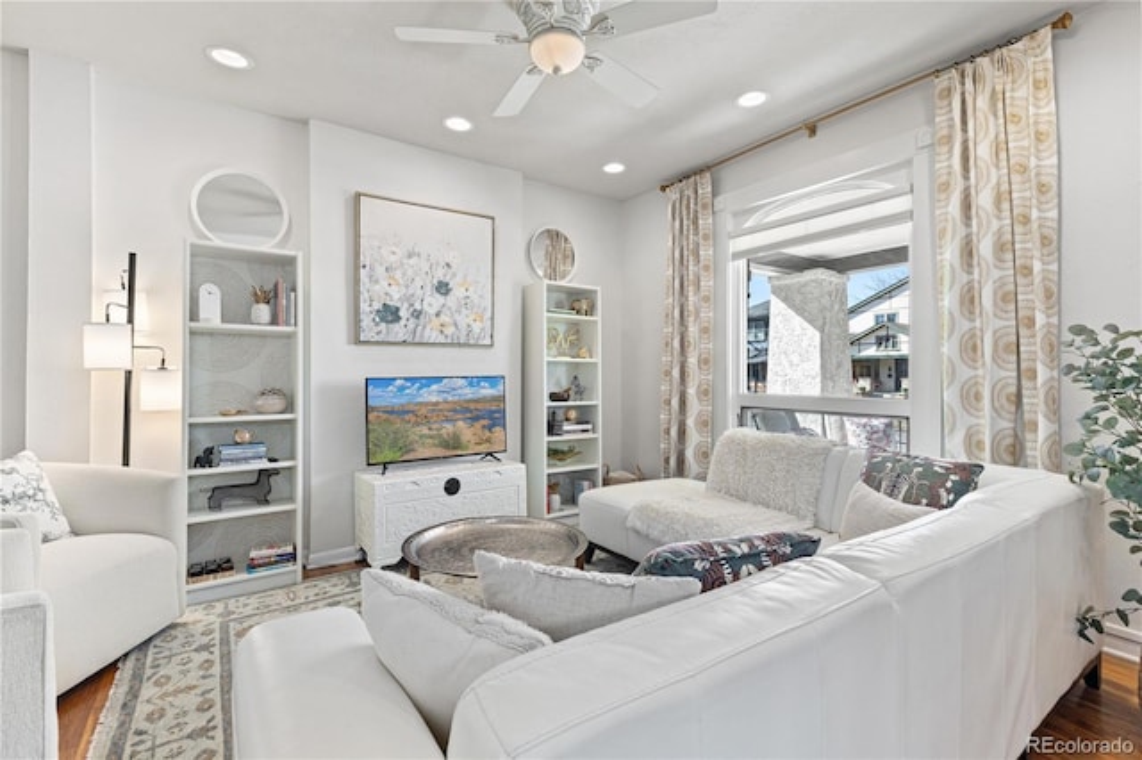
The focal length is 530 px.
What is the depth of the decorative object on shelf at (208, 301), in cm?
290.2
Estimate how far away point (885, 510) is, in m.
1.968
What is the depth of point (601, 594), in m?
0.940
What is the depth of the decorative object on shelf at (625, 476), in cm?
438.7
